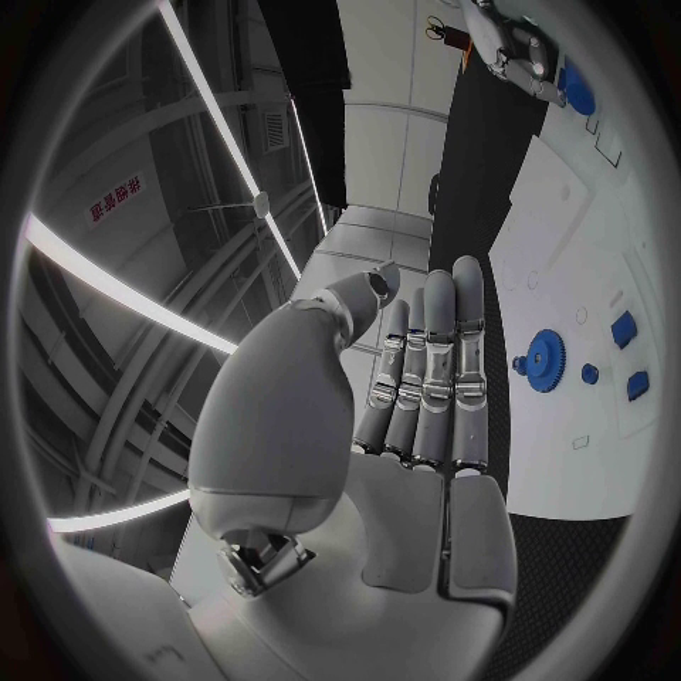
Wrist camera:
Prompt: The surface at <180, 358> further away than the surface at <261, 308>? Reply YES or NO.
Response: NO

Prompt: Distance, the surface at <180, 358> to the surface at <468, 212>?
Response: 7.5 ft

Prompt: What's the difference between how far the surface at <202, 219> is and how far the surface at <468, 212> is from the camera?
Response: 4.8 ft

